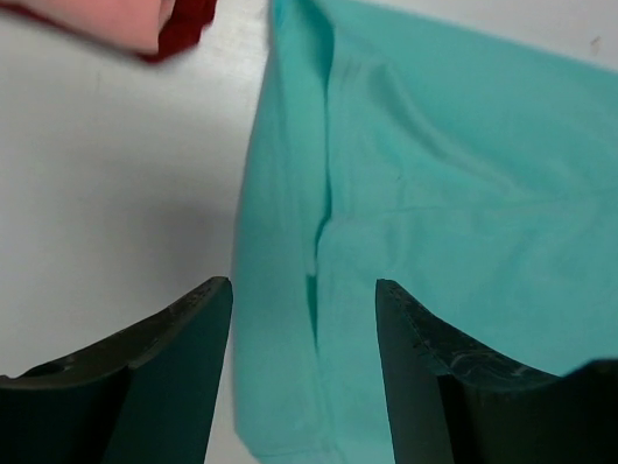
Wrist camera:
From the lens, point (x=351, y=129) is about 27.7 cm away.
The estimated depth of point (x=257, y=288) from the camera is 29.4 cm.
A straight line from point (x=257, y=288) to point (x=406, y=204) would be 11.1 cm long.
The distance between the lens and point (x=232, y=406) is 31.5 cm.
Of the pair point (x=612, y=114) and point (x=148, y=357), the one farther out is point (x=612, y=114).
